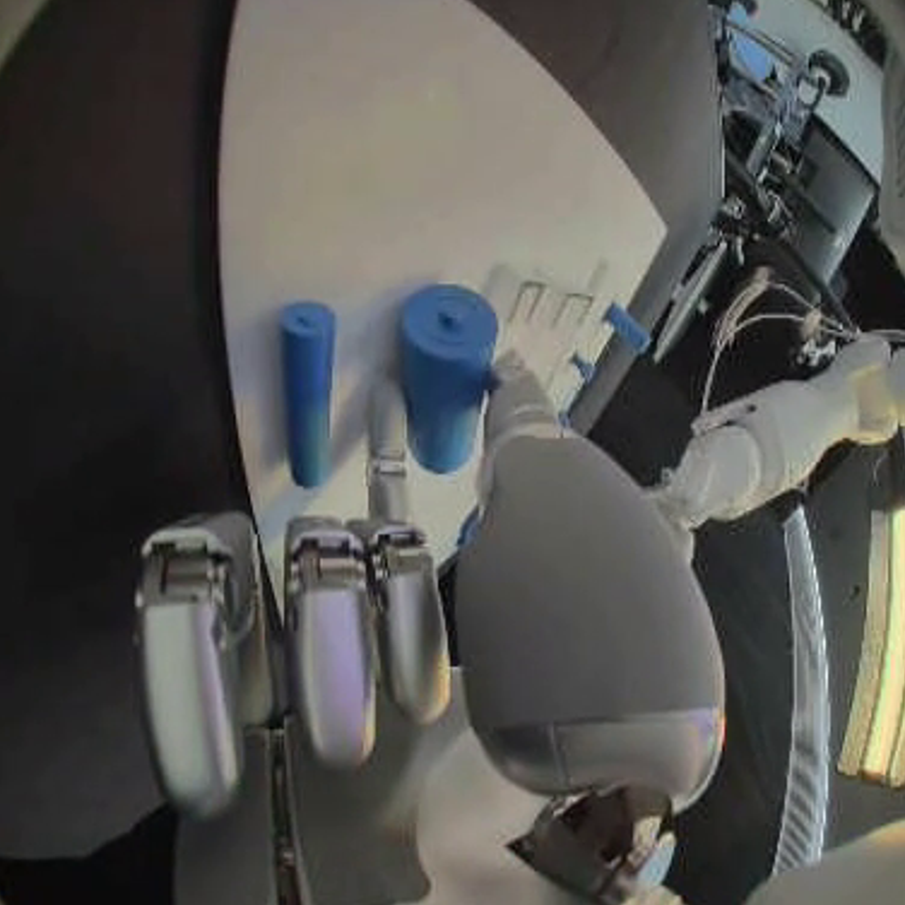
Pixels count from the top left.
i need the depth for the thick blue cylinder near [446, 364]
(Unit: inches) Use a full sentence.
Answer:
The camera is separated from the thick blue cylinder near [446, 364] by 4.0 in.
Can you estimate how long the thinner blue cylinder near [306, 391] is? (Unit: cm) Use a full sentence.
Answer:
Taking its longest dimension, the thinner blue cylinder near [306, 391] measures about 4.9 cm.
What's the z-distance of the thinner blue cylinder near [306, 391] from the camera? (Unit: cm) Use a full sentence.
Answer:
Looking through the camera, the thinner blue cylinder near [306, 391] is about 8.1 cm away.
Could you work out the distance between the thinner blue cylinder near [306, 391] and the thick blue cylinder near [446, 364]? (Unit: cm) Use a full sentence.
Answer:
In the real scene, the thinner blue cylinder near [306, 391] and the thick blue cylinder near [446, 364] are separated by 4.4 cm, point to point.
